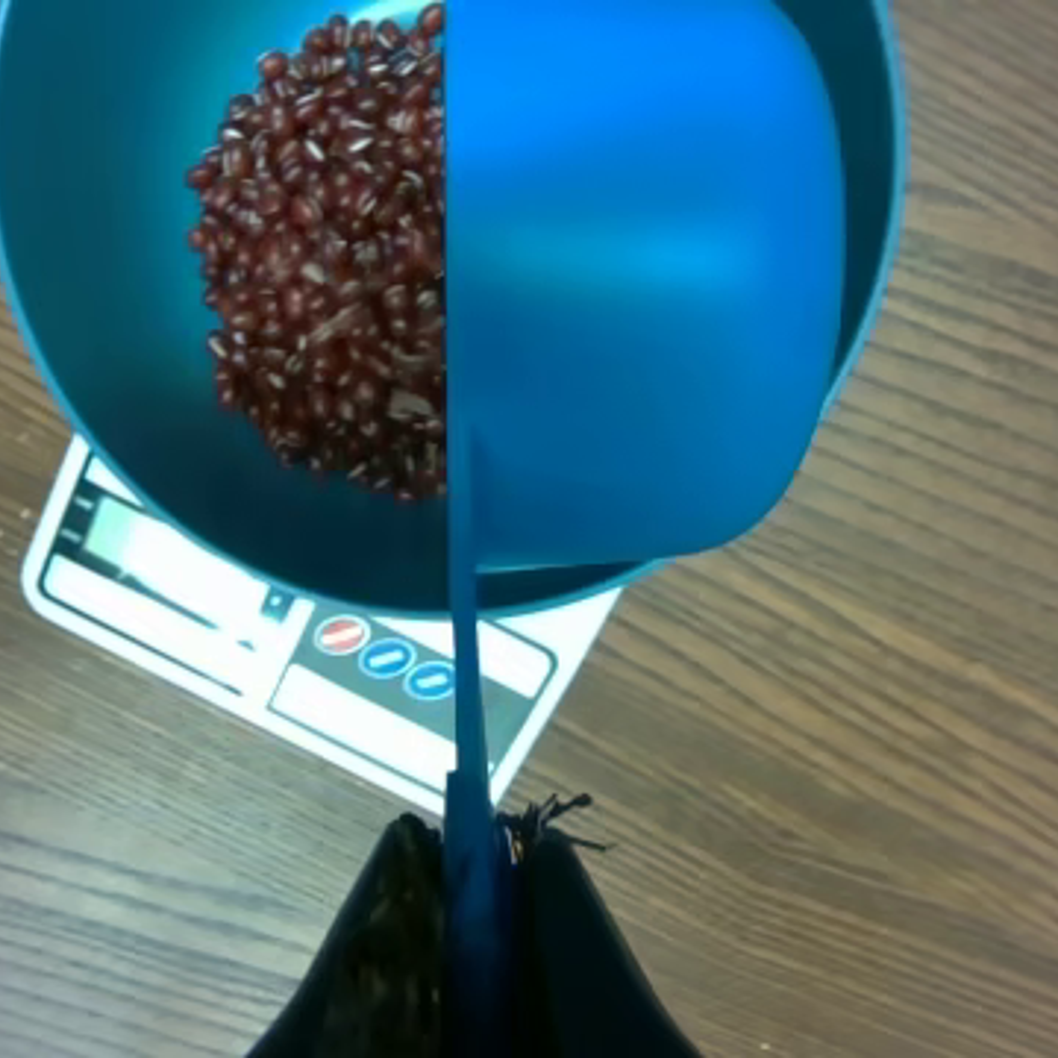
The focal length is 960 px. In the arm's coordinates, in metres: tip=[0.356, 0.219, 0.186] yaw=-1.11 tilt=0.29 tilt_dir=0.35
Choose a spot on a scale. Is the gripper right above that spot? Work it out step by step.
Scale: at (318, 671)
Going straight down, the gripper lands at: (485, 552)
Gap right in the image ≈ -0.047 m
Gap up in the image ≈ -0.031 m
Image right, in the arm's axes = (cos(yaw), sin(yaw)) = (cos(-1.11), sin(-1.11)) = (0.445, -0.896)
Image up, in the arm's axes = (-sin(yaw), cos(yaw)) = (0.896, 0.445)
Move = gap right * image right + gap up * image up = -0.047 * (0.445, -0.896) + (-0.031) * (0.896, 0.445) = (-0.049, 0.028) m
New position = tip + move = (0.356, 0.219) + (-0.049, 0.028) = (0.307, 0.247) m
Length of the move = sqrt((-0.049)^2 + 0.028^2) = 0.056 m
Lined up (within 0.02 m)? 0.056 >= 0.02, so no
